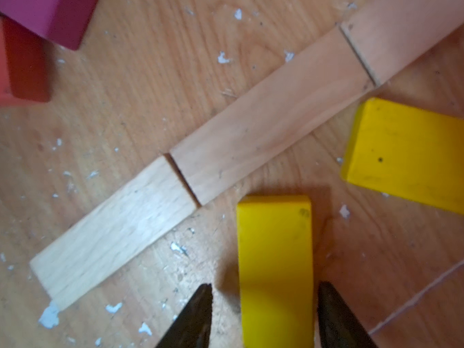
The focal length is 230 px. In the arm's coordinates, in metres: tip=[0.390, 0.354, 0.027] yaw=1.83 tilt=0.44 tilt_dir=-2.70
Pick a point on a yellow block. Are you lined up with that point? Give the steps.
Yellow block: at (275, 267)
Going straight down, the gripper lands at: (267, 296)
Gap right in the image: about 0.004 m
Gap up in the image: about 0.015 m
Image right, in the arm's axes = (cos(yaw), sin(yaw)) = (cos(1.83), sin(1.83)) = (-0.256, 0.967)
Image up, in the arm's axes = (-sin(yaw), cos(yaw)) = (-0.967, -0.256)
Move = gap right * image right + gap up * image up = 0.004 * (-0.256, 0.967) + 0.015 * (-0.967, -0.256) = (-0.016, 0.000) m
New position = tip + move = (0.390, 0.354) + (-0.016, 0.000) = (0.374, 0.354) m
Length of the move = sqrt((-0.016)^2 + 0.000^2) = 0.016 m
Lined up (within 0.02 m)? 0.016 < 0.02, so yes
